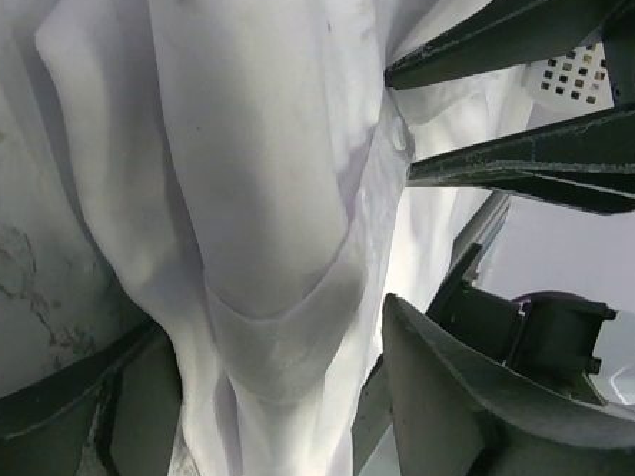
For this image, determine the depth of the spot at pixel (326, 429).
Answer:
~165 mm.
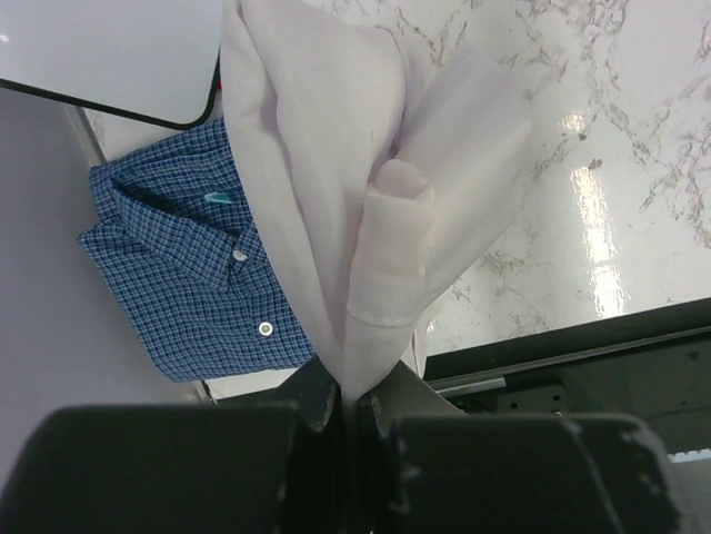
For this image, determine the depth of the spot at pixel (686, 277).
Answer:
~372 mm.
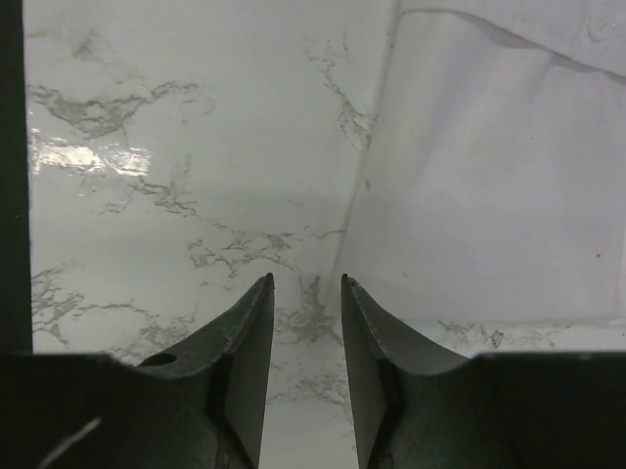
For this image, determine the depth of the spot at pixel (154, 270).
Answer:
~153 mm.
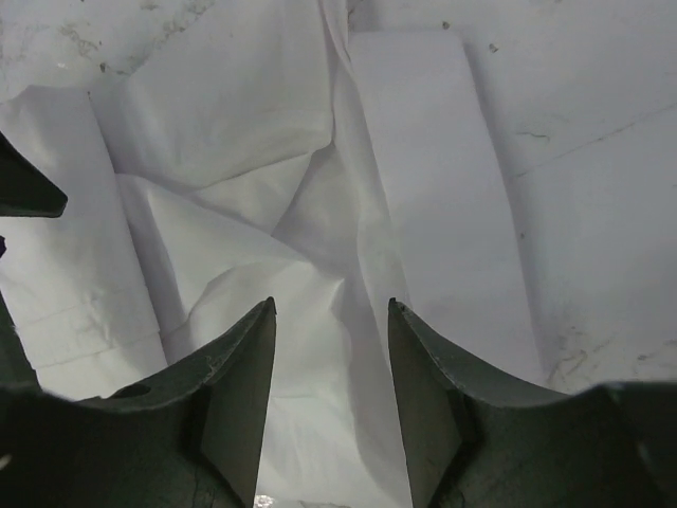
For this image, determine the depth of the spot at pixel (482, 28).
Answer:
~171 mm.
